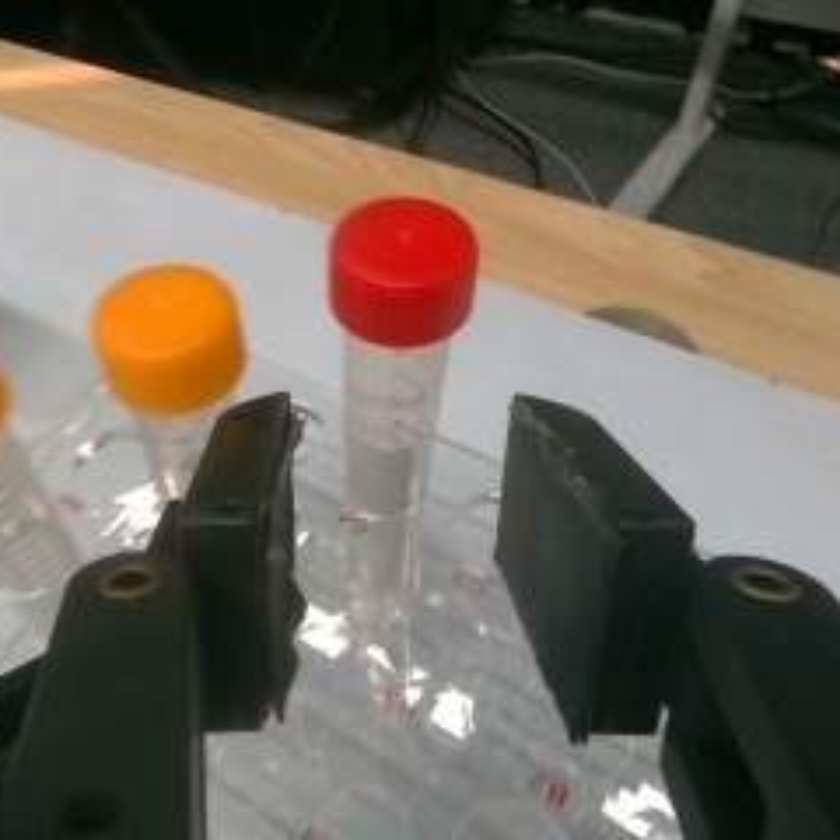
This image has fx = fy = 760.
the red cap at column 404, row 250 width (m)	0.02
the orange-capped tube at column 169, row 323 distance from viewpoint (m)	0.10
